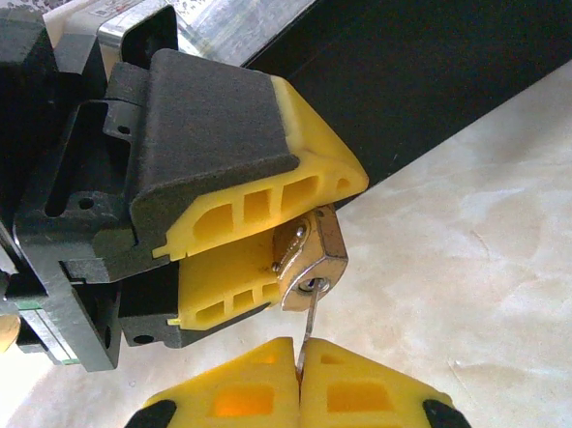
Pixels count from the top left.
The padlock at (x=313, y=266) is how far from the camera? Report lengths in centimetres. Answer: roughly 10.0 cm
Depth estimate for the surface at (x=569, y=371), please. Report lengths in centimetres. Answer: roughly 9.8 cm
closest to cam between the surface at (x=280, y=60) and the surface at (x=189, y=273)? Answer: the surface at (x=189, y=273)
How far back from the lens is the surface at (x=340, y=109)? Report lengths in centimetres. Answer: roughly 16.5 cm
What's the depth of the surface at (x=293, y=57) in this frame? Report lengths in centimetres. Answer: roughly 14.7 cm
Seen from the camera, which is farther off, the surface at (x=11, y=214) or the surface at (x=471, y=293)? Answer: the surface at (x=471, y=293)
